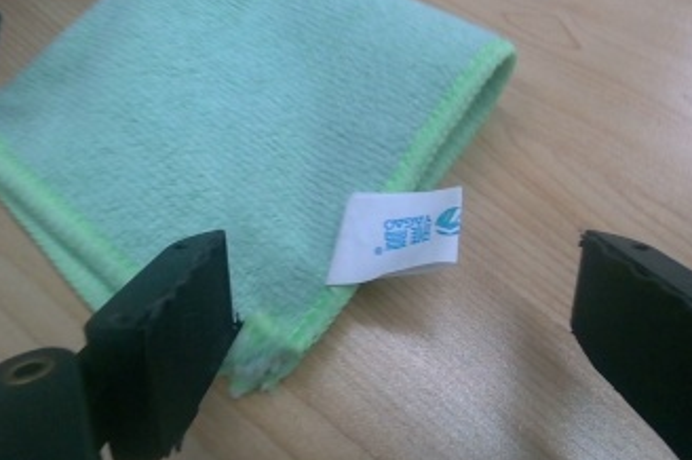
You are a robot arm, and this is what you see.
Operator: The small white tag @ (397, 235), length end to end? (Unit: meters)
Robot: 0.03 meters.
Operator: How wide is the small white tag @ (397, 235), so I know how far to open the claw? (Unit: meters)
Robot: 0.02 meters.
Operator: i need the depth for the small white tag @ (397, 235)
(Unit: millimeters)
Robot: 103 millimeters.
